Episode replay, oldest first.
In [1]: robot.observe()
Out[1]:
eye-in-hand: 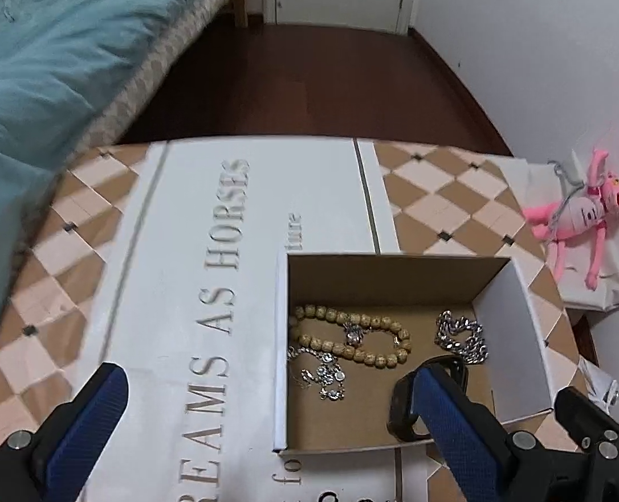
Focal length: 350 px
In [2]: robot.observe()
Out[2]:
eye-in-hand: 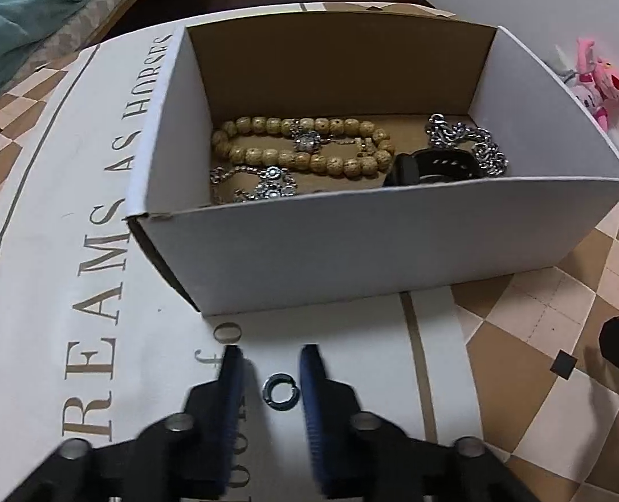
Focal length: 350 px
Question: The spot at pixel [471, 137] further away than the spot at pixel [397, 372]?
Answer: yes

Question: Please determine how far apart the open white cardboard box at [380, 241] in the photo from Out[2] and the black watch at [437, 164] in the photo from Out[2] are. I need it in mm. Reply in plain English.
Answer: 85 mm

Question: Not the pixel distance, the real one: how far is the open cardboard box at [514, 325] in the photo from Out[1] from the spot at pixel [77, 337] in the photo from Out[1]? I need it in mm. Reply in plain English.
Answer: I get 347 mm.

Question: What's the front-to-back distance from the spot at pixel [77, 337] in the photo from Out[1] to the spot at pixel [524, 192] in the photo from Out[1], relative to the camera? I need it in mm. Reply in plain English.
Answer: 532 mm behind.

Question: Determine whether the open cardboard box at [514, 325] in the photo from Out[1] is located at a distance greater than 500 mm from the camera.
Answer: no

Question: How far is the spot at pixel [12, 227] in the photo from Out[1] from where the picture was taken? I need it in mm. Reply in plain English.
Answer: Maybe 254 mm.

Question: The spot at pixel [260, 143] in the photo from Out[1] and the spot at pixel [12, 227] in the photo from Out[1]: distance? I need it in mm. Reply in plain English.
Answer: 293 mm or so.

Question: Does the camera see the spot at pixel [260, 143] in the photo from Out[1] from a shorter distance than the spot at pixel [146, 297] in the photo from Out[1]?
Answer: no

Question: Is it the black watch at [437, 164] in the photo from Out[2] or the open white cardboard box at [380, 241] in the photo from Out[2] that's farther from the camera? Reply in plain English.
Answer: That's the black watch.

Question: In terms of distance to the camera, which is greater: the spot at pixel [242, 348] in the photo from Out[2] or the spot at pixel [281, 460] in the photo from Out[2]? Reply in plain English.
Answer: The spot at pixel [242, 348] in the photo from Out[2] is farther.

